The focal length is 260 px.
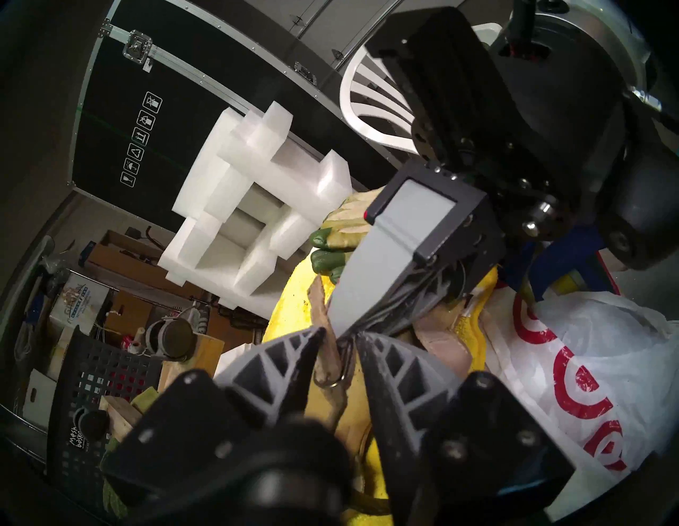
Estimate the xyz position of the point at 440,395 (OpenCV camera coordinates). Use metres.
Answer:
(0.029, 0.038, 0.068)

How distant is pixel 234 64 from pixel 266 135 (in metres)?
0.36

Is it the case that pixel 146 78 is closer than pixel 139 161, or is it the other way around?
pixel 146 78

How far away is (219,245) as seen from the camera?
3.790ft

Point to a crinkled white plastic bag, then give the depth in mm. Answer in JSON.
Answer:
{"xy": [573, 349], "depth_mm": 118}

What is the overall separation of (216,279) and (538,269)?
112.7 cm

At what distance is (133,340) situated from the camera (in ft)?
5.44

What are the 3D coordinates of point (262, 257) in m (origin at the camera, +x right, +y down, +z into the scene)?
(-0.304, -0.015, 1.035)

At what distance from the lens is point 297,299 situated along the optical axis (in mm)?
318

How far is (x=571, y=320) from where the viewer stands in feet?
0.41

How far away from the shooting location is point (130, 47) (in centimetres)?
66.7

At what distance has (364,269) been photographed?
12.1cm

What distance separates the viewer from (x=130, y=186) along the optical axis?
3.622ft

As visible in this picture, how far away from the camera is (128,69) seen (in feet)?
2.38

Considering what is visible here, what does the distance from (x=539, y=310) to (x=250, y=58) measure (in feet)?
3.46

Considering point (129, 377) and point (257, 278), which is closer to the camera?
point (129, 377)

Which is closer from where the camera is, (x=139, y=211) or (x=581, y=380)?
(x=581, y=380)

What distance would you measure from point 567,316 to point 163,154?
1.34 metres
